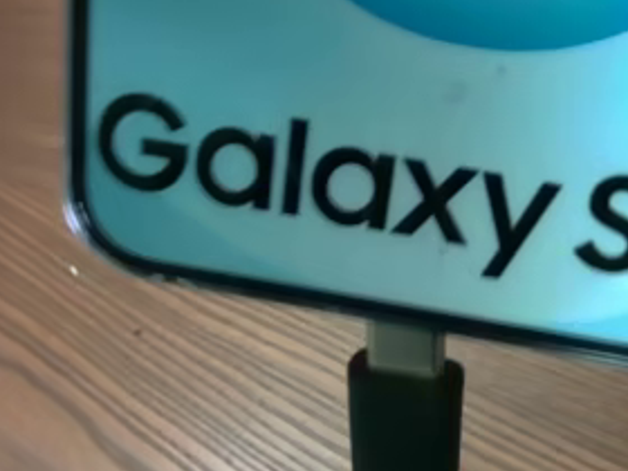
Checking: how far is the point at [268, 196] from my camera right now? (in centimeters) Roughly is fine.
7 cm

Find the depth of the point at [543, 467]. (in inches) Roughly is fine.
11 in

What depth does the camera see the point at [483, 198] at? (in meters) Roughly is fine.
0.06 m

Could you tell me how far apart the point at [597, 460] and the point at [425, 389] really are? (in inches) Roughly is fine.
9 in

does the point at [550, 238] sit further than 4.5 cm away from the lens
yes

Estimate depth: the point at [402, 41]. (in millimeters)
61 mm

